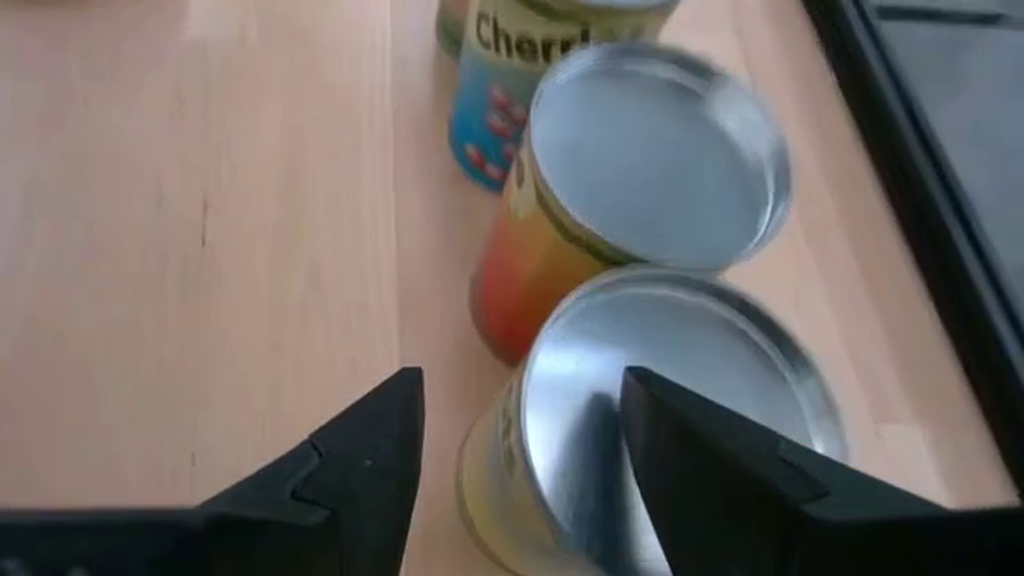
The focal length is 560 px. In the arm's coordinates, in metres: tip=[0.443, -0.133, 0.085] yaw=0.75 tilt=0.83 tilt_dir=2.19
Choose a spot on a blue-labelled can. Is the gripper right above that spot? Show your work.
Blue-labelled can: at (523, 33)
Where the gripper would land: (528, 401)
Offset right in the image ≈ 0.006 m
Offset up in the image ≈ 0.121 m
Image right, in the arm's axes = (cos(yaw), sin(yaw)) = (cos(0.75), sin(0.75)) = (0.732, 0.682)
Image up, in the arm's axes = (-sin(yaw), cos(yaw)) = (-0.682, 0.732)
Move = offset right · image right + offset up · image up = 0.006 · (0.732, 0.682) + 0.121 · (-0.682, 0.732) = (-0.078, 0.093) m
Goal = tip + move = (0.443, -0.133) + (-0.078, 0.093) = (0.365, -0.040) m
Length of the move = √((-0.078)² + 0.093²) = 0.121 m
Lined up (within 0.02 m)? 0.121 ≥ 0.02, so no
